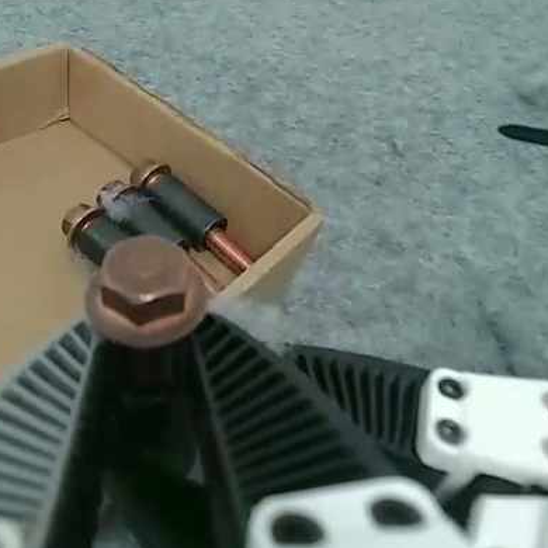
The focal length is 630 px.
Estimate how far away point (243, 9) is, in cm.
42.2
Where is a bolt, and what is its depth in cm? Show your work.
Position in the image: (148, 288)
Edges: (120, 343), (177, 247)
Apparent size = √((177 - 120)² + (343 - 247)²) = 112 px
Real size ≈ 1.9 cm
Depth = focal length · real size / apparent size = 630 · 1.9 / 112 = 10.7 cm
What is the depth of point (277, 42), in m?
0.40
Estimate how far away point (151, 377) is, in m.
0.12
